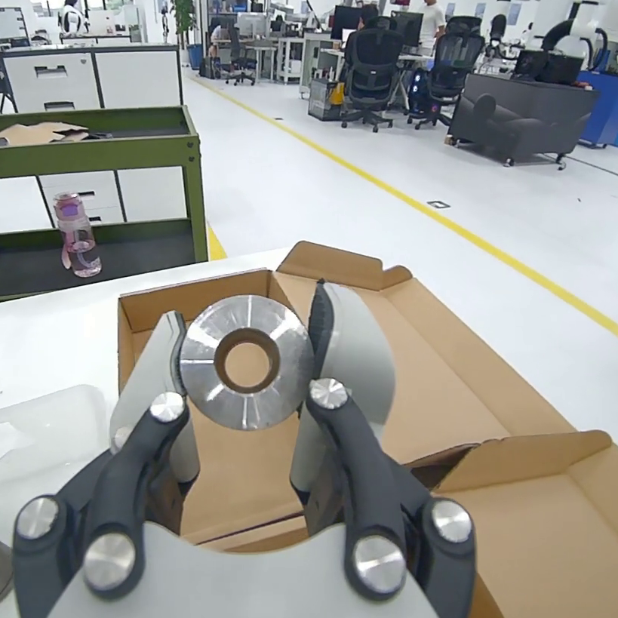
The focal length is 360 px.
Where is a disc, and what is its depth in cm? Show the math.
Location: (198, 361)
Edges: (225, 425), (267, 298)
Size in pixels = sqrt((267 - 225)^2 + (425 - 298)^2) = 134 px
True size: about 4.2 cm
Distance from the camera = focal length * true size / size in pixels = 360 * 4.2 / 134 = 11.3 cm
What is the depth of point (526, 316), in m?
1.44
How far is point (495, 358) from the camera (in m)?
0.46
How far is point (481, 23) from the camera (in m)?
3.21
